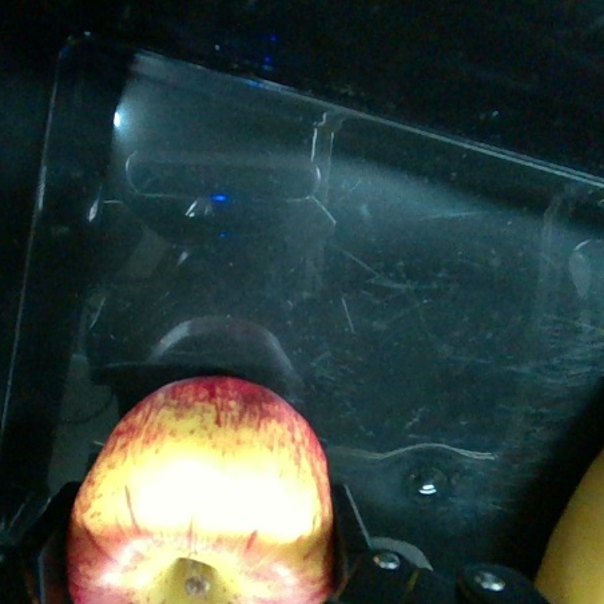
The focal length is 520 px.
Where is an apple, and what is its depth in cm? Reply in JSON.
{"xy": [199, 531], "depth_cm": 11.4}
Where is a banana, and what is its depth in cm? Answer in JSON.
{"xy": [600, 568], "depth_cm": 16.1}
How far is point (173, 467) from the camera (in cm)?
11.9
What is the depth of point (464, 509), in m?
0.19
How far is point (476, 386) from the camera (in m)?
0.17
